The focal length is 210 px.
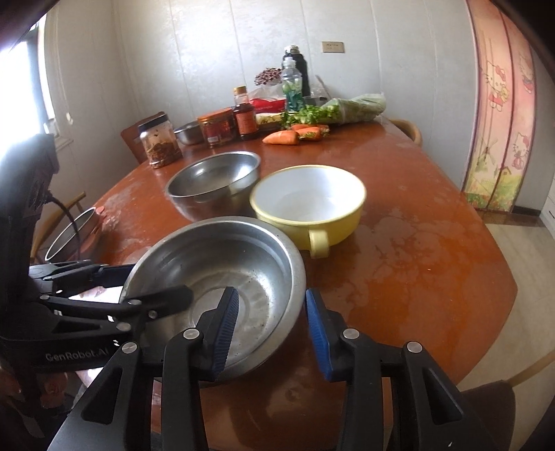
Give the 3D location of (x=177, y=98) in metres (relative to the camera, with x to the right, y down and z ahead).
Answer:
(-0.650, -0.933, 1.113)

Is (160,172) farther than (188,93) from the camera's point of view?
No

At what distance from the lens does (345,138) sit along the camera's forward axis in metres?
0.454

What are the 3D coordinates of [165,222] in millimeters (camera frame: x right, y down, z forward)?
(-161, -22, 289)

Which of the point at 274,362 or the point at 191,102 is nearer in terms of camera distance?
the point at 274,362

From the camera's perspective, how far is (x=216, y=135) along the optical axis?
507mm

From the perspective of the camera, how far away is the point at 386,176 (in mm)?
299

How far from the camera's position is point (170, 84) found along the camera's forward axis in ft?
3.397

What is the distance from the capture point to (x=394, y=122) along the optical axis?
2.104 feet

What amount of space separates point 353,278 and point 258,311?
0.086m

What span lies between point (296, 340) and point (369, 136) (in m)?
0.509

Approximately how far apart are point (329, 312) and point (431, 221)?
20.7cm

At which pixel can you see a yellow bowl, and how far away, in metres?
[309, 205], 0.246 metres

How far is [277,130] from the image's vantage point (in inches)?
21.98

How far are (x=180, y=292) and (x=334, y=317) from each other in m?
0.100

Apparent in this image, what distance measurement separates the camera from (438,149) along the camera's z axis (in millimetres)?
1034

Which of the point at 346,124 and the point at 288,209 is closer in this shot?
the point at 288,209

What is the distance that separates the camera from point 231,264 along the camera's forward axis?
19.0cm
